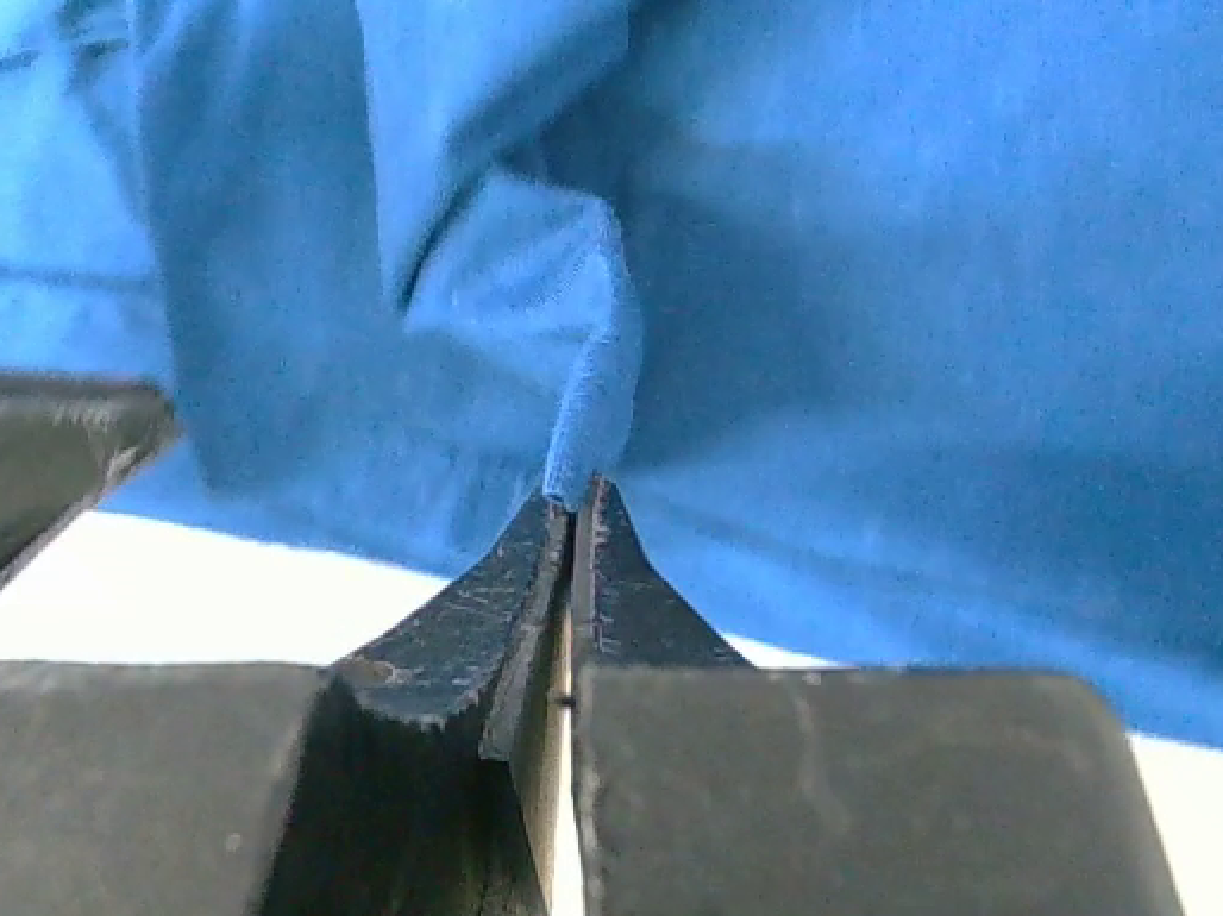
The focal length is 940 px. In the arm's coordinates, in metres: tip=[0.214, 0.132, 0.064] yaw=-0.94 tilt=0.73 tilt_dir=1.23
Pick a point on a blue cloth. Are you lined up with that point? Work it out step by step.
Blue cloth: at (860, 186)
Where the gripper would land if it went straight down: (688, 419)
Gap right in the picture ≈ 0.030 m
Gap up in the picture ≈ 0.046 m
Picture right, in the arm's axes = (cos(yaw), sin(yaw)) = (cos(-0.94), sin(-0.94)) = (0.590, -0.808)
Picture up, in the arm's axes = (-sin(yaw), cos(yaw)) = (0.808, 0.590)
Move = gap right × picture right + gap up × picture up = 0.030 × (0.590, -0.808) + 0.046 × (0.808, 0.590) = (0.055, 0.003) m
Target = tip + move = (0.214, 0.132) + (0.055, 0.003) = (0.269, 0.135) m
Length of the move = √(0.055² + 0.003²) = 0.055 m
Lined up (within 0.02 m)? 0.055 ≥ 0.02, so no
